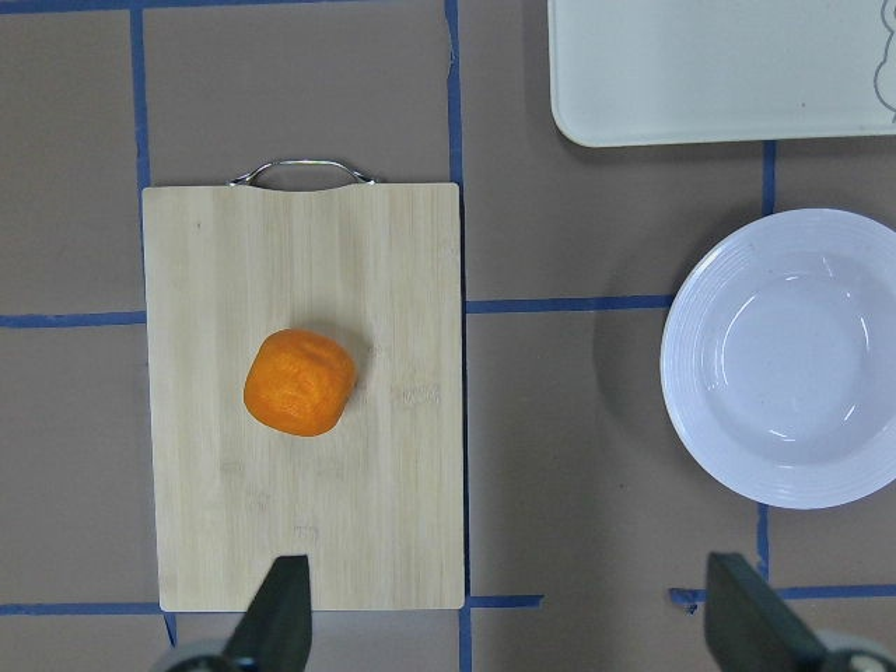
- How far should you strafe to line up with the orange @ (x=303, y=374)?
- 114 mm to the left.
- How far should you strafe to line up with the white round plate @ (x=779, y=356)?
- 239 mm to the right.
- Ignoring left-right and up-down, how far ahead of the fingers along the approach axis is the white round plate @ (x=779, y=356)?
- 347 mm.
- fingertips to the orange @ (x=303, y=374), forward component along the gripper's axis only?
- 276 mm.
